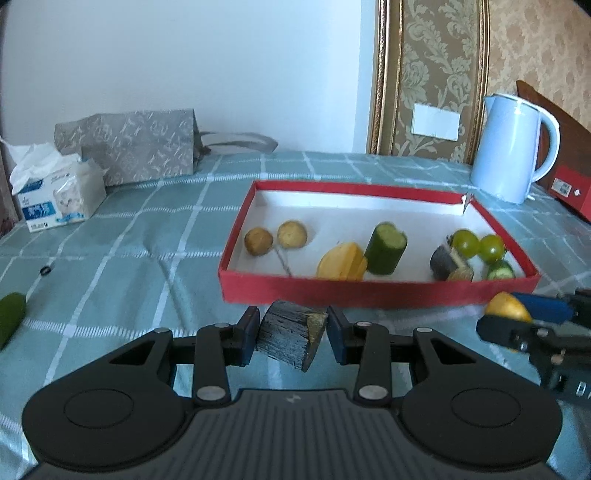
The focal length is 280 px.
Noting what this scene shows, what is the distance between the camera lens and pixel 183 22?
509 mm

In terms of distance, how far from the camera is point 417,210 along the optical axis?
0.36 m

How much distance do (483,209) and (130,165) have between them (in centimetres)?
56.1

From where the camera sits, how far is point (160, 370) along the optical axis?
69mm

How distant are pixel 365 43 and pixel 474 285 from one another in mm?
694

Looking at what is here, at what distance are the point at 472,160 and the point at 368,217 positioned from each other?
2.243 feet

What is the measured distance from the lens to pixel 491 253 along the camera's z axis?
0.829 feet

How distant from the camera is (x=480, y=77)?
58.6cm

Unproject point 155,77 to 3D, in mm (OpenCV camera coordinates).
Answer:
(-374, -459, 582)

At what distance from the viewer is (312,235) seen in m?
0.30

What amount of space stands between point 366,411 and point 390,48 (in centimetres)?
75.8

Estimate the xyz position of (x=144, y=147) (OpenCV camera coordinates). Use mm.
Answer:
(-259, -172, 408)

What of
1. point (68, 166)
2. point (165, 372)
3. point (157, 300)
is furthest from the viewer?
point (68, 166)

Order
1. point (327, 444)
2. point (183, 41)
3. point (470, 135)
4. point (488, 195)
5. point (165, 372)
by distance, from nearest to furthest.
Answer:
point (327, 444), point (165, 372), point (488, 195), point (183, 41), point (470, 135)

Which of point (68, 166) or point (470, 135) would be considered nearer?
point (68, 166)

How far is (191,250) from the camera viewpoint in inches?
10.82

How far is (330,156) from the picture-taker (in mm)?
584

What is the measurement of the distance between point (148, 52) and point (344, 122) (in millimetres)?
599

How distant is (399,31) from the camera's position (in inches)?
20.09

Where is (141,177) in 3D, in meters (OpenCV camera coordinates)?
(-0.260, -0.117, 0.412)

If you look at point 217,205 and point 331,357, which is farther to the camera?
point 217,205

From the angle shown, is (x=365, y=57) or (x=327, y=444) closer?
(x=327, y=444)

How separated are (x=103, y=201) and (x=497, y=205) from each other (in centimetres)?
71.9
